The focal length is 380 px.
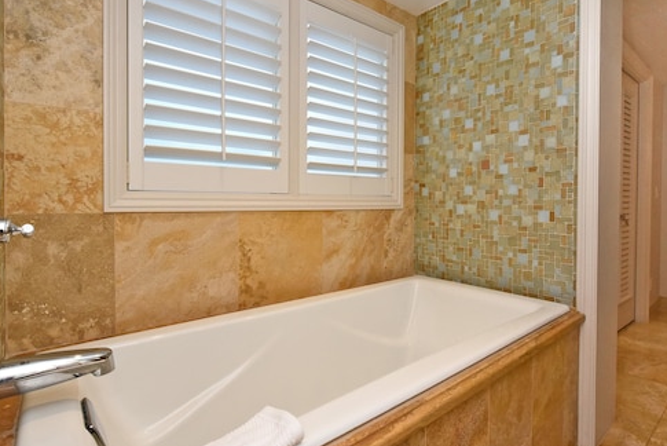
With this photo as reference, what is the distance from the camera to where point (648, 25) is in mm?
2197

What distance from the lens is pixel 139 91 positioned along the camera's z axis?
1343 millimetres

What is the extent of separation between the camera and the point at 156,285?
1.42 m

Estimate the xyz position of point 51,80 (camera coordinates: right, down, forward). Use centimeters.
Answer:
(-85, -43, 121)

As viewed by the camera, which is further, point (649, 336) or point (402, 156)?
point (649, 336)

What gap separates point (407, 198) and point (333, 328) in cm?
94

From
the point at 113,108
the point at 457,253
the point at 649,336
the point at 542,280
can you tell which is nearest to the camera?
the point at 113,108

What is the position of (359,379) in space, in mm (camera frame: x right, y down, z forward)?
(122, 679, 1676)

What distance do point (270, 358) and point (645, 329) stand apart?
3065 mm

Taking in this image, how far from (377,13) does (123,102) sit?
1.38 metres

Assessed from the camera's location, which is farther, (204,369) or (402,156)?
(402,156)

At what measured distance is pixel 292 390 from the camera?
1.48 meters

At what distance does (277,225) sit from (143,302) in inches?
22.8

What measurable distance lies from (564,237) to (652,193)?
240 cm

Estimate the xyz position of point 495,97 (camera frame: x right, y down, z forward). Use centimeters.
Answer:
(81, -62, 180)

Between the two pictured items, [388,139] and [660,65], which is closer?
[388,139]

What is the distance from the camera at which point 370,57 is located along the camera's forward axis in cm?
203

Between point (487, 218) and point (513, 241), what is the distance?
0.17m

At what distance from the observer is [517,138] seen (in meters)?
1.72

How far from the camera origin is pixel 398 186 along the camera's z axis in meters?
2.16

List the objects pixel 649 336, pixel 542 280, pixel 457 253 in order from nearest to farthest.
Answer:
1. pixel 542 280
2. pixel 457 253
3. pixel 649 336

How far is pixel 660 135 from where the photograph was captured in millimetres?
3325

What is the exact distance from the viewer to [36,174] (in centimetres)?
121
